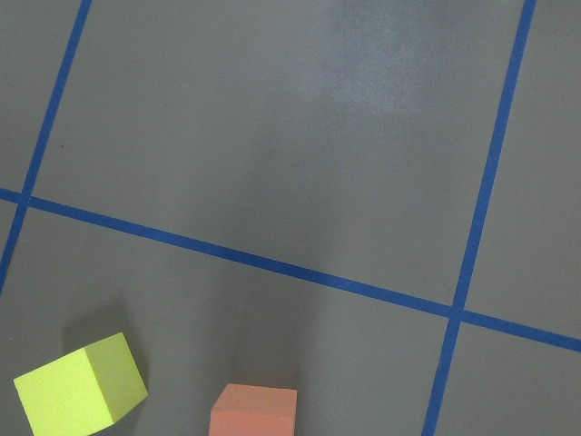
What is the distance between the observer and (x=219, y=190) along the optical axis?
375 mm

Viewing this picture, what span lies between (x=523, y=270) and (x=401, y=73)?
19.9 cm

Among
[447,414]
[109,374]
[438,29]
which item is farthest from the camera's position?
[438,29]

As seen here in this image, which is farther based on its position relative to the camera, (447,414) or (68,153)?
(68,153)

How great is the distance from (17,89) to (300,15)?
276 millimetres

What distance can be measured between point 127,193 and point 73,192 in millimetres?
51

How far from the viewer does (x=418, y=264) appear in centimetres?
35.9

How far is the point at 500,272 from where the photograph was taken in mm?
354

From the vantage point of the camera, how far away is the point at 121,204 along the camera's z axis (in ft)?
1.248

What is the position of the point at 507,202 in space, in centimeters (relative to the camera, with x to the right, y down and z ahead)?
(18.6, -1.2, 35.8)

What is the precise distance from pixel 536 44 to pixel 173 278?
1.248 ft

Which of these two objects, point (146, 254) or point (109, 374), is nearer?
point (109, 374)

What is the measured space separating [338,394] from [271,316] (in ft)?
0.283

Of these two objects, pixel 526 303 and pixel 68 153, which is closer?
pixel 526 303

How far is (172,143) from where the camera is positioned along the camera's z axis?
1.252 ft

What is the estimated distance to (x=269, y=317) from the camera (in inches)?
14.34

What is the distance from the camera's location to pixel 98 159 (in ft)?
1.263

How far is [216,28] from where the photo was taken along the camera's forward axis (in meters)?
0.386

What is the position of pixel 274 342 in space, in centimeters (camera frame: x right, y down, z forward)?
(-1.4, 10.9, 36.2)

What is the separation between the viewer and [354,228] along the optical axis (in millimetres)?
365

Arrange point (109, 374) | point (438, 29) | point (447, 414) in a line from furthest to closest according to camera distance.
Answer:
point (438, 29), point (447, 414), point (109, 374)

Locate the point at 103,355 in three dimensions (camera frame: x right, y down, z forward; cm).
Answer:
(-14.8, 11.0, 33.1)

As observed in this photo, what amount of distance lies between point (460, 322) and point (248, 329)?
7.13 inches
